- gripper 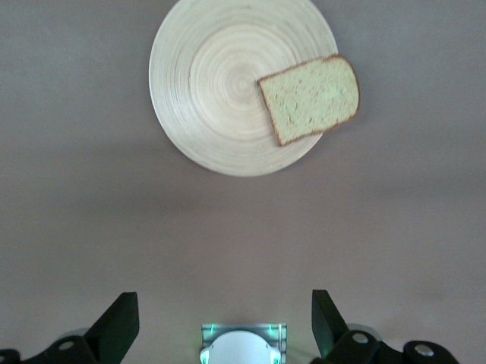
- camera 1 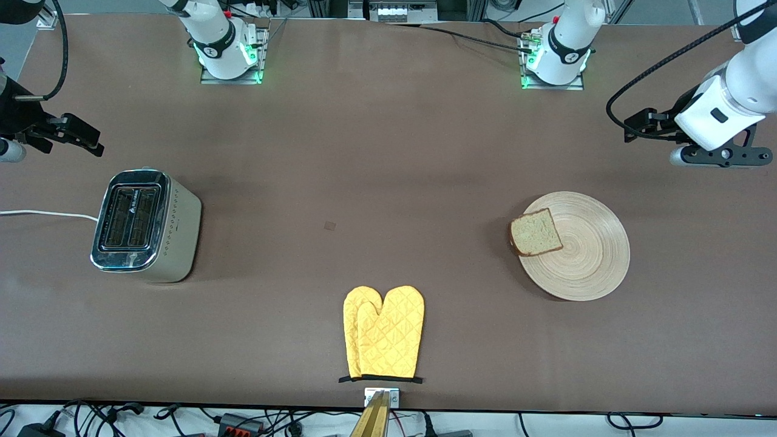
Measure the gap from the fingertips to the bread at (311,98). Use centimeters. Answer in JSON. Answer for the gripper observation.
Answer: {"result_cm": 36.9}
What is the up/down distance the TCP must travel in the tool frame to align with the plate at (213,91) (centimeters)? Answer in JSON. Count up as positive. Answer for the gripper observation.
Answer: {"up_cm": 19.1}
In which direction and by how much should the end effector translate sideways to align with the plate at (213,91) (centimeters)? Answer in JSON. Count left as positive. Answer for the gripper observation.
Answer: {"left_cm": 4.5}
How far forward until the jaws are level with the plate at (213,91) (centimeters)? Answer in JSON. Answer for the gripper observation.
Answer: {"result_cm": 35.1}
